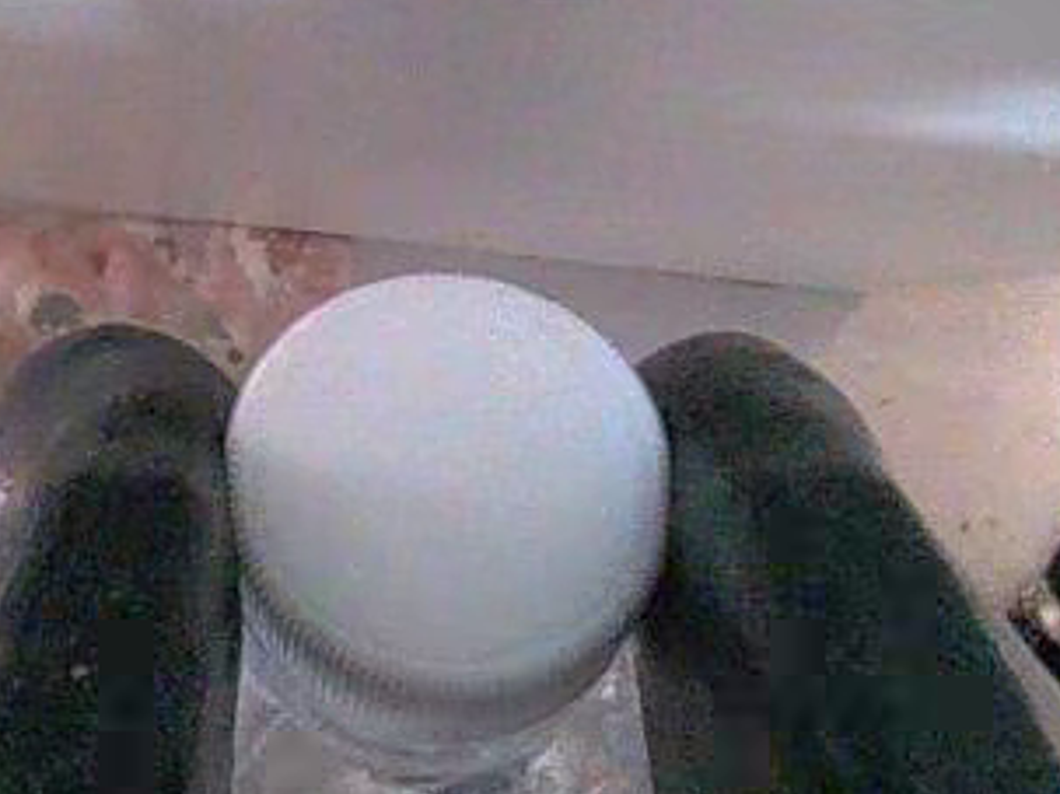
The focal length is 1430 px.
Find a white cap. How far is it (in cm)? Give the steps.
Pixel: (442, 442)
Endpoints: (446, 278), (446, 746)
Size in pixels = 746 - 278 = 468 px
Actual size ~ 3.0 cm
Depth = focal length * actual size / size in pixels = 1430 * 3.0 / 468 = 9.2 cm
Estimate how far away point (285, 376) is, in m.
0.09
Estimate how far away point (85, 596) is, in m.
0.07
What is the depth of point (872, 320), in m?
0.64
